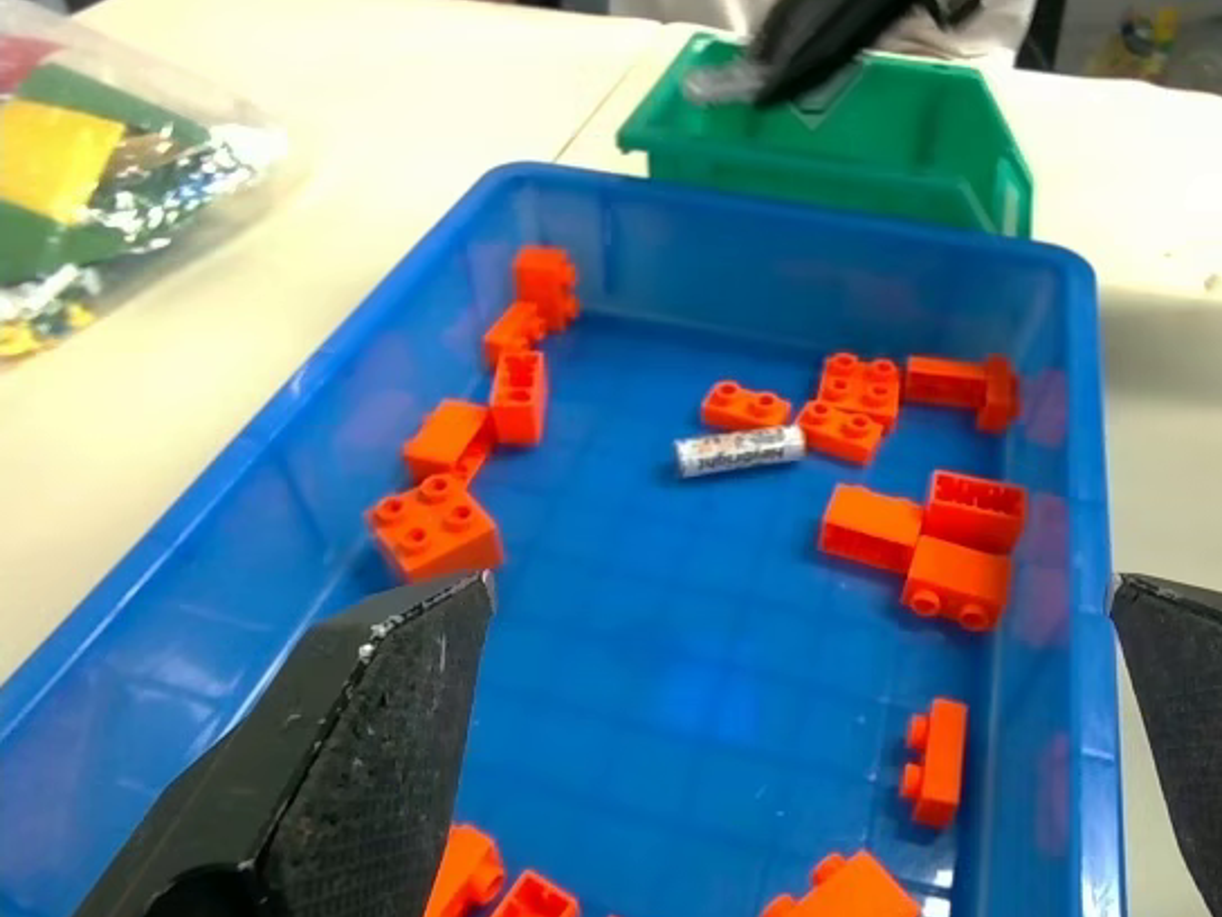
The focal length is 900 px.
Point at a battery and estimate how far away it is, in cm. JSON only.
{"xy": [726, 452], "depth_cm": 31.3}
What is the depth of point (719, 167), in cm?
34.9
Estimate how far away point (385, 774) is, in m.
0.071
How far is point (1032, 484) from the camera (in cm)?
28.1
